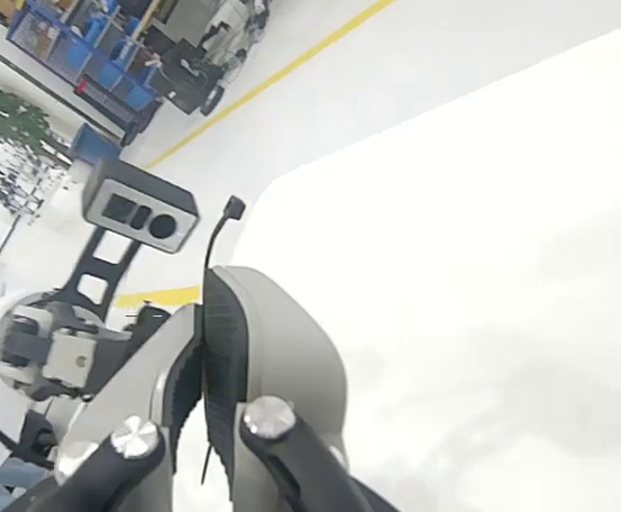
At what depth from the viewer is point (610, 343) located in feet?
1.034

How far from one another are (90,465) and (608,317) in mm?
320

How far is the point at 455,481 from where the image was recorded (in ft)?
1.053

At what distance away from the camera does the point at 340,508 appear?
0.238ft

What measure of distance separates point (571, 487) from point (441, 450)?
0.245 feet

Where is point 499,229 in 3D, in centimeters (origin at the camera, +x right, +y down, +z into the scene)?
(13.4, -1.7, 41.7)

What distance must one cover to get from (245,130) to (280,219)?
2315 mm

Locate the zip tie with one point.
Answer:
(233,209)

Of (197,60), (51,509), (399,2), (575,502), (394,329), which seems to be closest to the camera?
(51,509)

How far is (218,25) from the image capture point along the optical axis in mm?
3841

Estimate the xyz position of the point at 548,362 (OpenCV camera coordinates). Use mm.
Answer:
(135, 66, 331)

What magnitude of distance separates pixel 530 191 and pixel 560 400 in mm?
167

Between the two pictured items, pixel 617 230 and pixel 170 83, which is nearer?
pixel 617 230

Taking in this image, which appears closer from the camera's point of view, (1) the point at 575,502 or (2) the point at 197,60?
(1) the point at 575,502

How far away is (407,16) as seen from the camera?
7.174ft

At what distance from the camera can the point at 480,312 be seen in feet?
1.258

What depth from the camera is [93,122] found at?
14.556 ft

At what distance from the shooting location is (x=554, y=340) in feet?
1.103
